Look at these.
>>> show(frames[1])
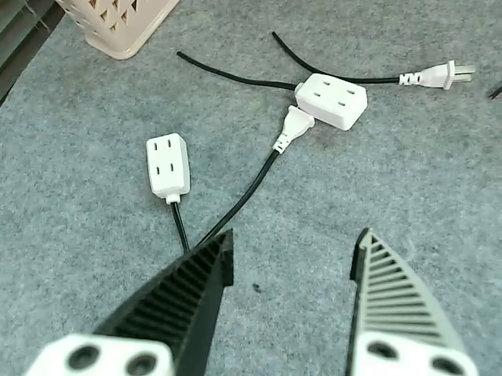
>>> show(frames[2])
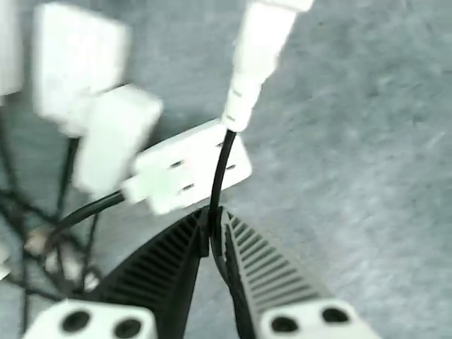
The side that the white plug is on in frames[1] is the right.
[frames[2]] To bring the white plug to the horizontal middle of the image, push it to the right.
